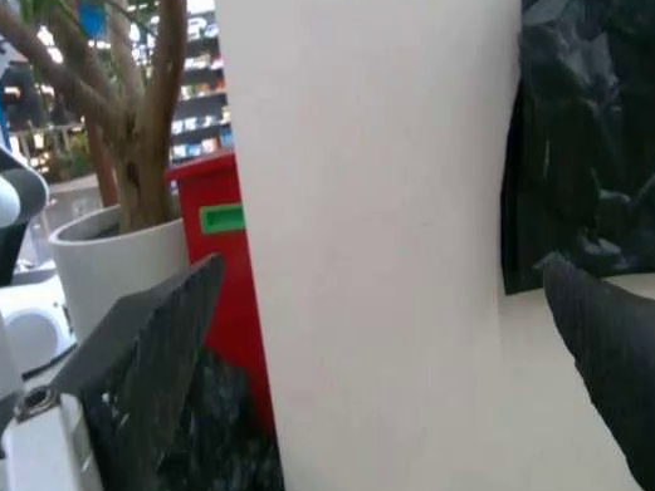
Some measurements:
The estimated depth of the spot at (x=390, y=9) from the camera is 55 cm.
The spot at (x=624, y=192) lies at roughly 53 cm from the camera.
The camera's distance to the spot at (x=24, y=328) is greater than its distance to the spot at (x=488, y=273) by 88 cm.
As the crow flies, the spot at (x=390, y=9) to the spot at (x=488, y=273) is 32 cm.
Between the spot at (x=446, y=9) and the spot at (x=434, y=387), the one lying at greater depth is the spot at (x=434, y=387).
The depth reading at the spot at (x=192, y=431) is 67 cm.
